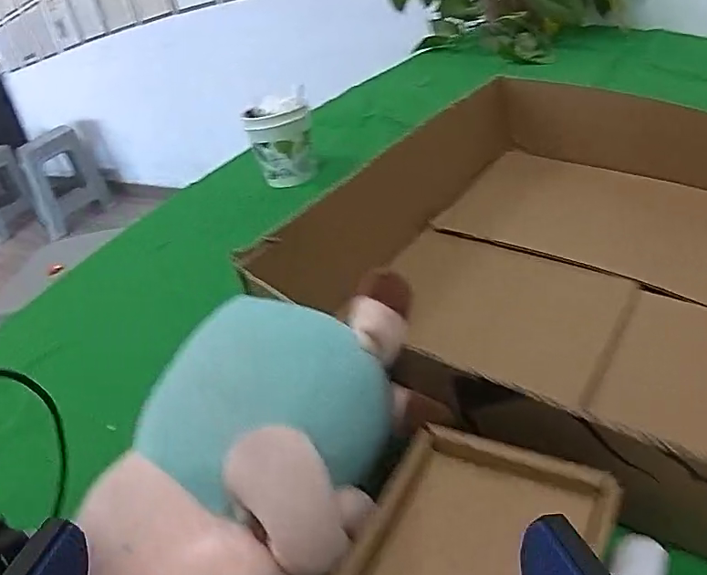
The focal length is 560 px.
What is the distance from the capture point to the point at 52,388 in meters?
0.377

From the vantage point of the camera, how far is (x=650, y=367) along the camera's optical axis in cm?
30.1

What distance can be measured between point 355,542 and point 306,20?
1.630 metres

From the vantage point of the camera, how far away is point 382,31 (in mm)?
1420

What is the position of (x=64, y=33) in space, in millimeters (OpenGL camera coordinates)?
(-1393, 1330, -2340)

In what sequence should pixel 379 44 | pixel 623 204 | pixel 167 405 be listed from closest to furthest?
pixel 167 405 → pixel 623 204 → pixel 379 44

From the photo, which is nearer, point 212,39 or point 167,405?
point 167,405

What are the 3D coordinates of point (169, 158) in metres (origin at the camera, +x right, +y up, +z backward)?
(-0.800, 0.589, -2.352)

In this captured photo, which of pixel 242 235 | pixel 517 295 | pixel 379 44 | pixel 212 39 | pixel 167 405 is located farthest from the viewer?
pixel 212 39

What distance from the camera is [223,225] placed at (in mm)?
548

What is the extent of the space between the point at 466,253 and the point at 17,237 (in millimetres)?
2946

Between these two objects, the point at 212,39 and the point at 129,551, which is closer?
the point at 129,551

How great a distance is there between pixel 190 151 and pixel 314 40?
89.1 cm

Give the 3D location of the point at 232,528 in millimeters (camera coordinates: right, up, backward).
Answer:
(-40, -79, -170)

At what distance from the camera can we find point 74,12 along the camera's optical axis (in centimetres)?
219.7

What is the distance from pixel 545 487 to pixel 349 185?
235 mm

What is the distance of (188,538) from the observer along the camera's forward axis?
16.4cm

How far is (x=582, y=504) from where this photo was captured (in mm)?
187

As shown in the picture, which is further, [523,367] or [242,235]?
[242,235]

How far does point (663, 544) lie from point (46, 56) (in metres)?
3.264

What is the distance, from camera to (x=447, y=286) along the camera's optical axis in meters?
0.385

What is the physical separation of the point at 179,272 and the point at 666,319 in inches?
15.59

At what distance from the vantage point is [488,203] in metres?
0.465
